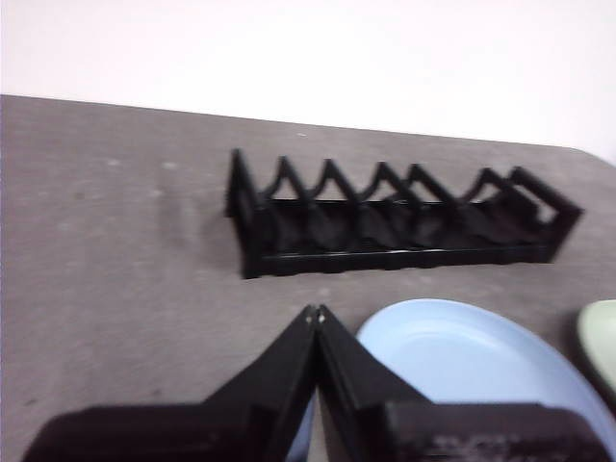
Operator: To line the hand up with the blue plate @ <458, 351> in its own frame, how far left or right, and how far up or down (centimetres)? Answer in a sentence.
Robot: To center the blue plate @ <458, 351> on the tool axis, the gripper moves 12.5 centimetres right and 16.1 centimetres down.
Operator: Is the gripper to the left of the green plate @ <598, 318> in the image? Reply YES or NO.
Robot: YES.
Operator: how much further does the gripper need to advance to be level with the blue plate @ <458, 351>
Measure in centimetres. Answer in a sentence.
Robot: Along the gripper's pointing direction, the blue plate @ <458, 351> lies ahead of the fingertips by 20.7 centimetres.
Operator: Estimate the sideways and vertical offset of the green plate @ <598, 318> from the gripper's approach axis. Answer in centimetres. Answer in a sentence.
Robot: The sideways and vertical offset from the gripper's axis to the green plate @ <598, 318> is 29.3 centimetres right and 17.1 centimetres down.
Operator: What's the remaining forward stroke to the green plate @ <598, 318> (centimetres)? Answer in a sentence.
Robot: Along the gripper's pointing direction, the green plate @ <598, 318> lies ahead of the fingertips by 28.0 centimetres.
